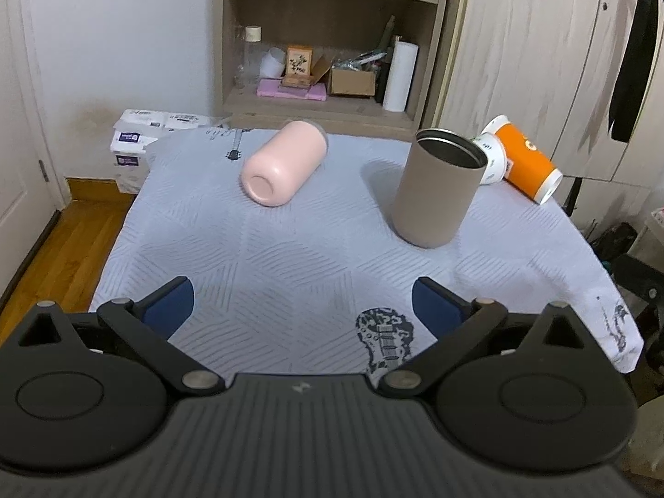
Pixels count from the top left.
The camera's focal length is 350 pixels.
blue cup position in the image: Can't see any blue cup
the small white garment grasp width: Small white garment not found
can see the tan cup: True
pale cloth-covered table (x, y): x=249, y=266
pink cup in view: True
